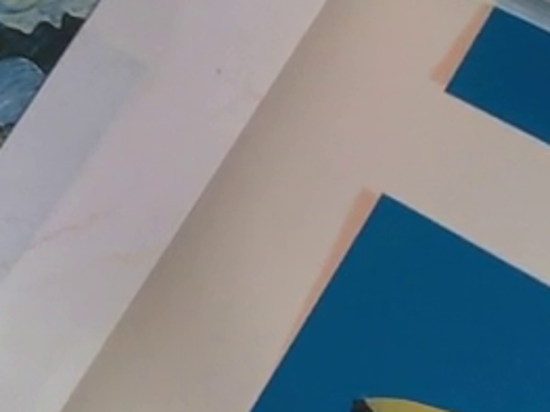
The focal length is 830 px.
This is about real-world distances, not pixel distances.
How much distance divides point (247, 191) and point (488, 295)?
219mm

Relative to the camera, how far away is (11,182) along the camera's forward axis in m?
0.365

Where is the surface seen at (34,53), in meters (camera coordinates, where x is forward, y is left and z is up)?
(0.167, 0.051, 0.032)

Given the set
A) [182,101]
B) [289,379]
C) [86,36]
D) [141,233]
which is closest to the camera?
[86,36]

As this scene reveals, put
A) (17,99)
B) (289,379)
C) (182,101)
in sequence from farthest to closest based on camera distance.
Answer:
(289,379) → (182,101) → (17,99)

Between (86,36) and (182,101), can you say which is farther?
(182,101)

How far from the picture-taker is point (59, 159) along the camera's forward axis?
402mm

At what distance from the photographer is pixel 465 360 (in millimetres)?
723

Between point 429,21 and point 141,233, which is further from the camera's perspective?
point 429,21

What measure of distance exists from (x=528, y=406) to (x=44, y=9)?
636 millimetres

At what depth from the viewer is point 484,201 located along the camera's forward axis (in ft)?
2.470

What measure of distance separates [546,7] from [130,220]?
0.448m

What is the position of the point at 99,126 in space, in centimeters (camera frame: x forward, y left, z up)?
(42.4, 9.2, 4.2)

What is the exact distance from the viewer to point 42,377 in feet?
1.880

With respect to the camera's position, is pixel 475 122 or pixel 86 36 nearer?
pixel 86 36

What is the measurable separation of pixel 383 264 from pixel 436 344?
0.077 m

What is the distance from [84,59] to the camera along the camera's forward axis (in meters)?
0.366

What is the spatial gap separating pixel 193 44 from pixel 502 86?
0.382 meters

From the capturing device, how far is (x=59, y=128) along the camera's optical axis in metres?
0.382

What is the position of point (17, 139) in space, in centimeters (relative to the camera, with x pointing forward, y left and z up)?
(34.6, 11.2, 2.9)

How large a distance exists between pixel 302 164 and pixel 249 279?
11.4 centimetres

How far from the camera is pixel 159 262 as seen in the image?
716 millimetres

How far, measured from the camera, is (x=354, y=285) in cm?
73.5
